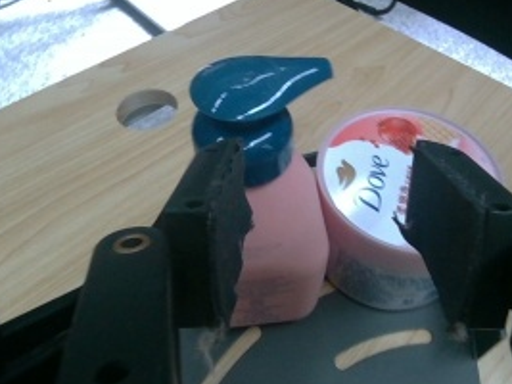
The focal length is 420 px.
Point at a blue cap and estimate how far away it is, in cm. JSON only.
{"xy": [246, 87], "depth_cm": 13.7}
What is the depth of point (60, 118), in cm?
33.7
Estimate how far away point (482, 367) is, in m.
0.220
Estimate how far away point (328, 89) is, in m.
0.368
